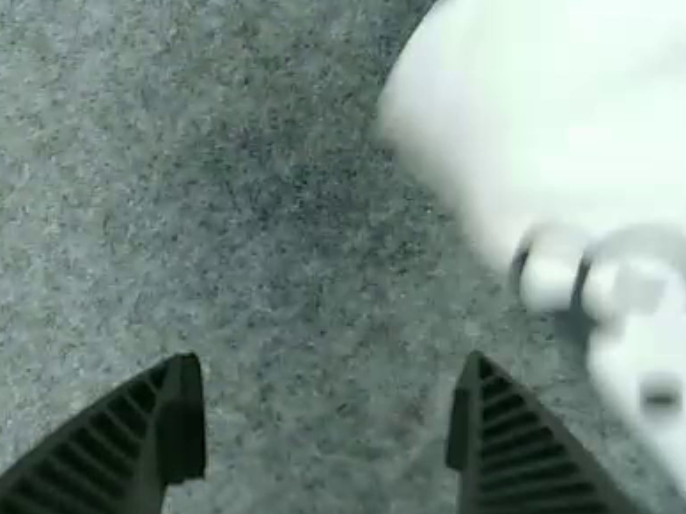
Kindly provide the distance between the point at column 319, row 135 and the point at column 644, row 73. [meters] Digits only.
0.098

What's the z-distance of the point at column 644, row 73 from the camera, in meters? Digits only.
0.185

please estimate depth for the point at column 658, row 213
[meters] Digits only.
0.196

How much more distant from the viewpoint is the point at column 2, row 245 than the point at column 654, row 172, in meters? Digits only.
0.058

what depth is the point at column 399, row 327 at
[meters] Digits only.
0.238

